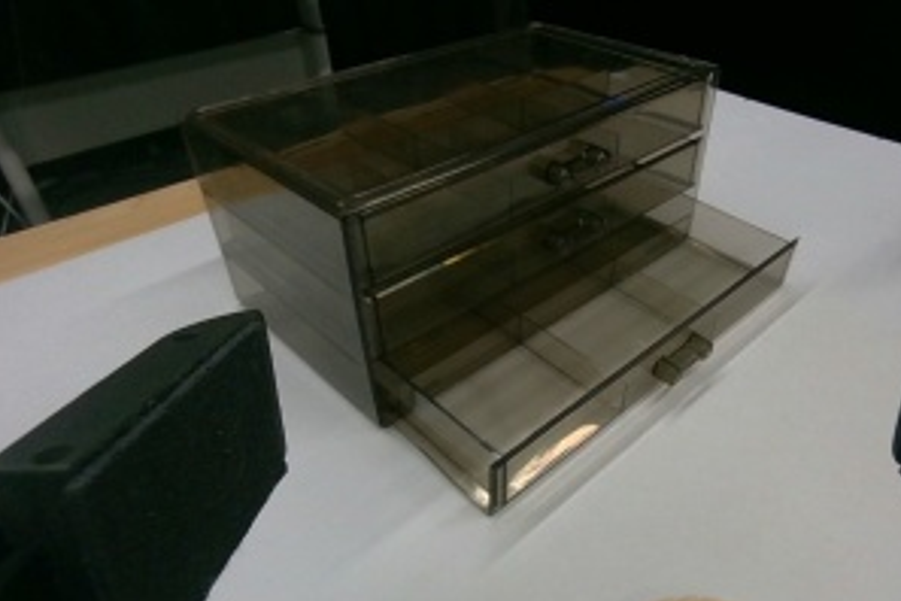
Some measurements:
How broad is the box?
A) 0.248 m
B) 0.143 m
A
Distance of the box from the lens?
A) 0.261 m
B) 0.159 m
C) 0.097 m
A
